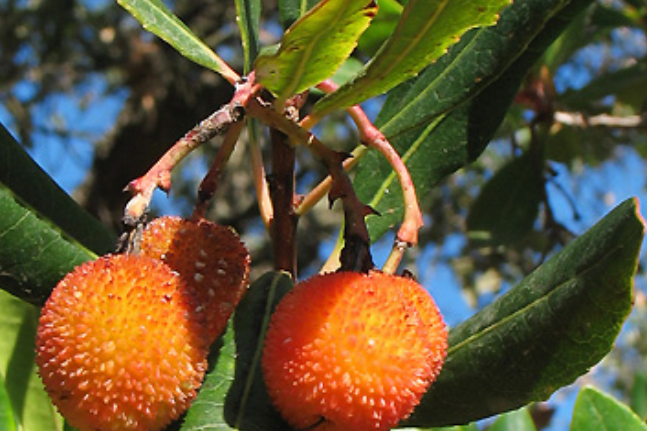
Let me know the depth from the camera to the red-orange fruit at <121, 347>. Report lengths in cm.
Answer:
Depth: 17.9 cm.
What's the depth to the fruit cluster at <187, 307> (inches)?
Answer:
7.4 in from the camera.
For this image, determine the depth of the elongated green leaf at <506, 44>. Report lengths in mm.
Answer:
It's about 199 mm away.
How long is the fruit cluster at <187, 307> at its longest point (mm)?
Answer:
Around 44 mm, longest side.
